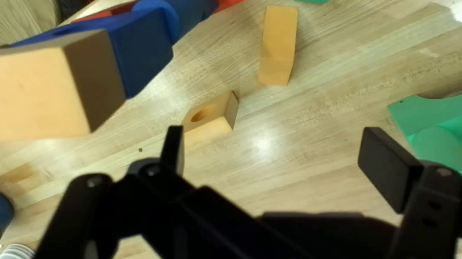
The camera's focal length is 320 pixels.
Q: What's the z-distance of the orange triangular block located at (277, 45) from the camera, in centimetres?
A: 36.9
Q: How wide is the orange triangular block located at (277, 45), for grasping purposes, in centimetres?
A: 3.8
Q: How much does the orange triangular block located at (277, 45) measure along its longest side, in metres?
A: 0.096
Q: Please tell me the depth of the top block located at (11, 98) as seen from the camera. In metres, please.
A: 0.128
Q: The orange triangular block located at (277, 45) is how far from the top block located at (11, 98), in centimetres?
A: 29.3
